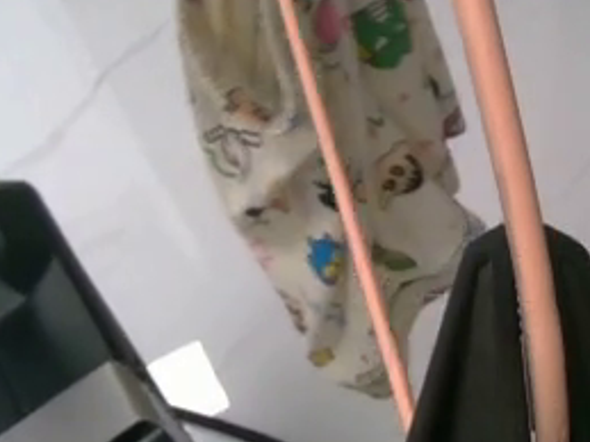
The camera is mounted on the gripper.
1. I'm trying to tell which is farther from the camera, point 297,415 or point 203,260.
point 203,260
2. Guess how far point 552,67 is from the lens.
1.64 m
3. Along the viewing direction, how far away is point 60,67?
2.02 m
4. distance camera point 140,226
1.61 m
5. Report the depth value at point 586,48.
1.66 m
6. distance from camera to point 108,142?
1.80 m
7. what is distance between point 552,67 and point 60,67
1.22 m
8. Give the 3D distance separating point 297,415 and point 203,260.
0.40 m
